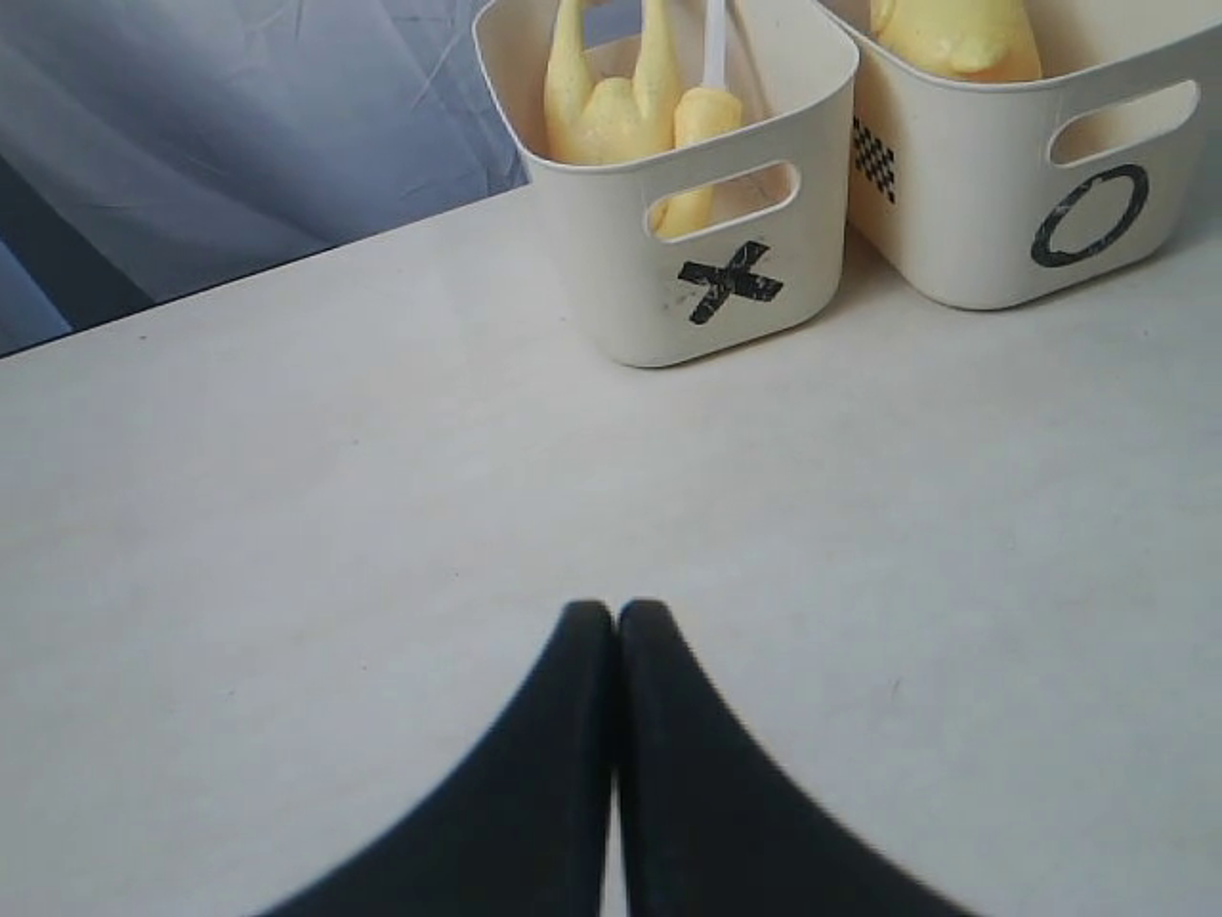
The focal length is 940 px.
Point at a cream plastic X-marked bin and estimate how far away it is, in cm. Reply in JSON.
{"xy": [655, 304], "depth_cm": 50.0}
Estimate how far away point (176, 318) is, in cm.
67.5
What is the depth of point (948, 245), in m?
0.512
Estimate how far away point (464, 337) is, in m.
0.599
